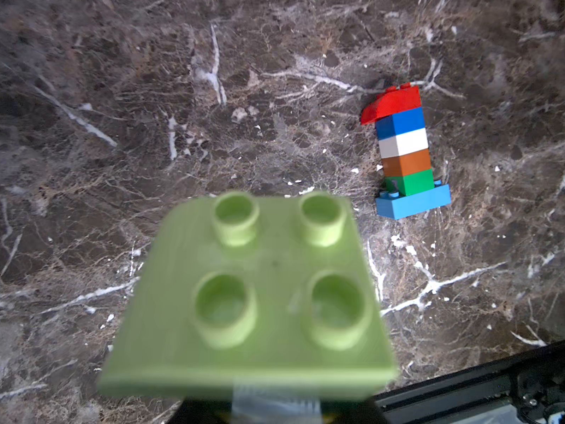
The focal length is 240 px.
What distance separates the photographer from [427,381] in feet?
1.03

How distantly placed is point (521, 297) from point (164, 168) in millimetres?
454

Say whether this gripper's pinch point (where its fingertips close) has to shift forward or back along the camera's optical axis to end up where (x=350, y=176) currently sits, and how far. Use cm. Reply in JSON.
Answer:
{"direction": "forward", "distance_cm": 17.0}

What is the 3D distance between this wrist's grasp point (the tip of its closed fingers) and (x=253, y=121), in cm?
20.2

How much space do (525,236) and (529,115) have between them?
0.453ft

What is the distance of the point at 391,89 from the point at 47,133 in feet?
1.09

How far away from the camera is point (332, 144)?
259 millimetres

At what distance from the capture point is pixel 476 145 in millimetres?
288

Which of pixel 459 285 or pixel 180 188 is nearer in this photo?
pixel 180 188

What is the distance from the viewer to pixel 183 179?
0.779 ft

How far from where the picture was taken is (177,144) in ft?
0.77

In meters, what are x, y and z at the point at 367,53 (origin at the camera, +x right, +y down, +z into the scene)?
(0.091, -0.160, 0.255)

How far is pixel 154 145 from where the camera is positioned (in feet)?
0.75

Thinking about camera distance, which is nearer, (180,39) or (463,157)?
(180,39)

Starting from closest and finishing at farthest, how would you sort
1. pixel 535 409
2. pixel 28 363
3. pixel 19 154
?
pixel 19 154
pixel 28 363
pixel 535 409

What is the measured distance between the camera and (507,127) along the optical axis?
11.49 inches

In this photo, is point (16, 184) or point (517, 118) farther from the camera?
point (517, 118)

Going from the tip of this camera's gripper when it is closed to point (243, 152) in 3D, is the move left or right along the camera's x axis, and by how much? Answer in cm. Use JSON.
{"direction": "left", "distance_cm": 3.7}

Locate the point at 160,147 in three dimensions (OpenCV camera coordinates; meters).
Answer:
(-0.123, -0.061, 0.231)

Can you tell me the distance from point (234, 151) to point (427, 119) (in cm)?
21.9

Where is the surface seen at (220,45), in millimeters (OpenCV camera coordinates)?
(-63, -156, 230)

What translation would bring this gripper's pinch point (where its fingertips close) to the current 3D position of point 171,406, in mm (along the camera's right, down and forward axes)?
(-118, 152, 164)

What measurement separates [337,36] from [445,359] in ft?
1.25

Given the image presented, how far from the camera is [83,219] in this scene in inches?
8.90

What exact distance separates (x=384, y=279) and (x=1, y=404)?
422mm

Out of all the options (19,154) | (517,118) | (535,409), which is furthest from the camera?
(535,409)

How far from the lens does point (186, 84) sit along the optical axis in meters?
0.23
